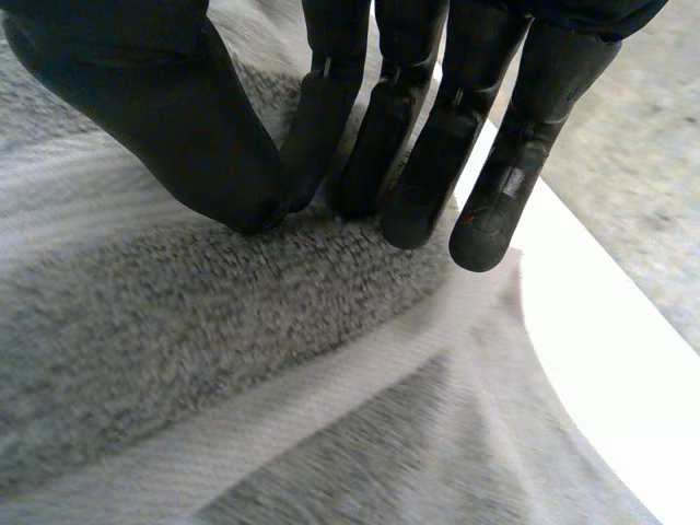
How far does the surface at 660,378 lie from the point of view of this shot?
14.7 in.
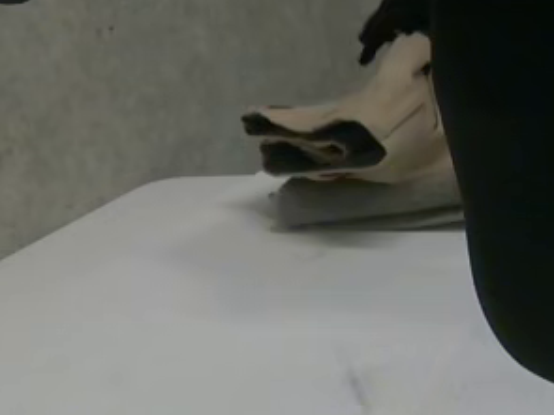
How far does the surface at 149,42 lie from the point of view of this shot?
39.8 in.
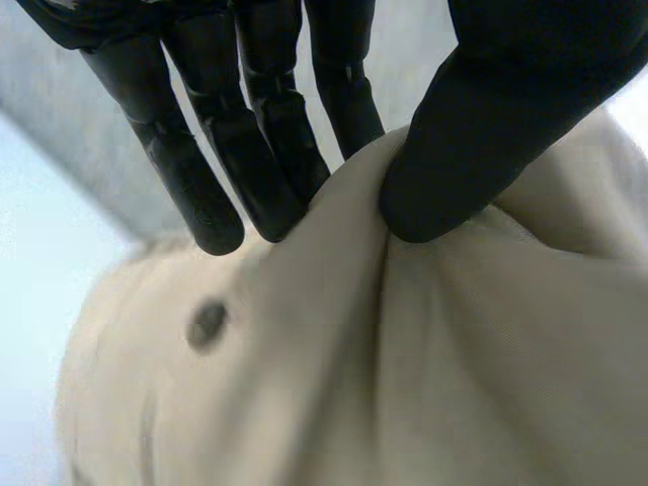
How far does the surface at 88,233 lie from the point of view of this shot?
20.6 in.
